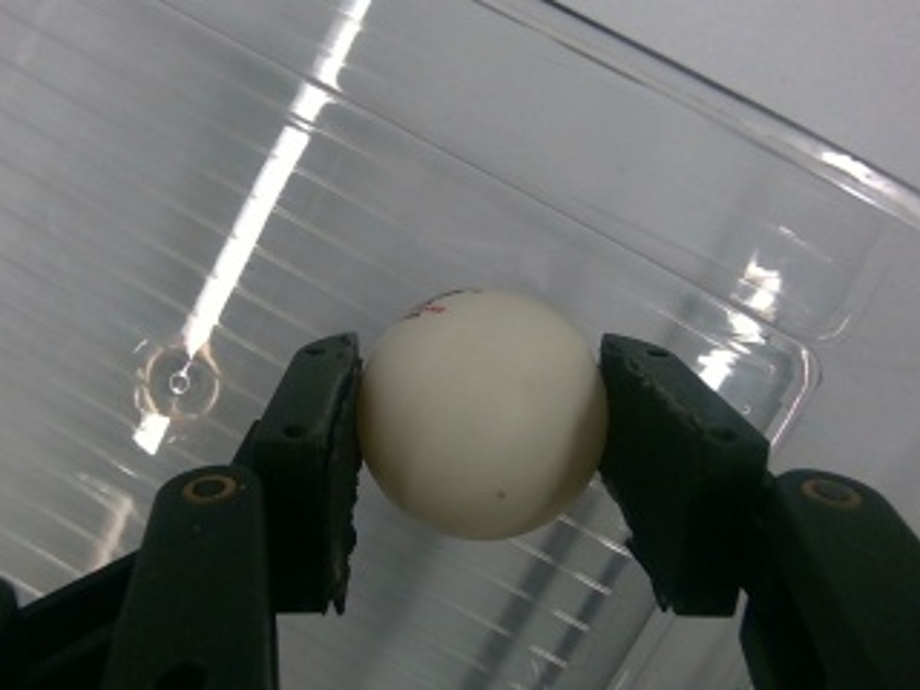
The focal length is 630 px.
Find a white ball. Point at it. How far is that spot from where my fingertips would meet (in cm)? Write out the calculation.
Where the fingertips would meet: at (478, 386), depth: about 11.4 cm
White ball: at (481, 401), depth: about 8.0 cm
Forward = object depth - fingertip depth = 8.0 - 11.4 = -3.4 cm
Right of the fingertips: about -0.2 cm
Down from the fingertips: about 0.0 cm
Total distance = sqrt(forward^2 + right^2 + down^2) = sqrt((-3.4)^2 + (-0.2)^2 + 0.0^2) = 3.4 cm
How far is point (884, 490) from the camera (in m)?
0.147
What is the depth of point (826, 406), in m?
0.146
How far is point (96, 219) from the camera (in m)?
0.154
